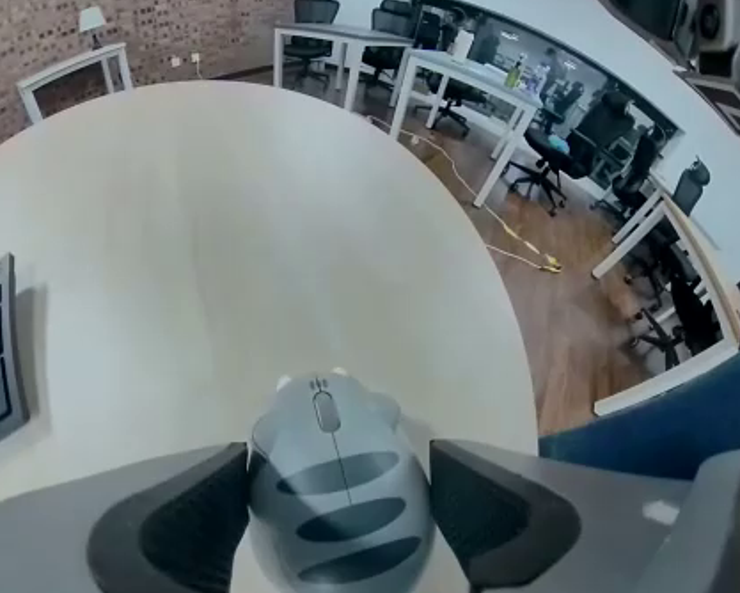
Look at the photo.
How far is the grey mouse at (334, 499) from where the picture was taken in centimeters? Roughly is fine. Just the number. 7
How far is the point at (561, 173) from where the picture was taken in centimeters? Roughly is fine. Just the number. 280
How far is the point at (385, 336) from where the picture was taken in centimeters? Roughly is fine. Just the number. 16
How far is the point at (245, 284) from where the picture was taken in centimeters? Roughly is fine. Just the number. 15
How far is the point at (306, 332) from where the picture was taken in centimeters? Roughly is fine. Just the number. 15
How far is the point at (554, 316) from where the picture was taken in centimeters? Roughly is fine. Just the number. 133
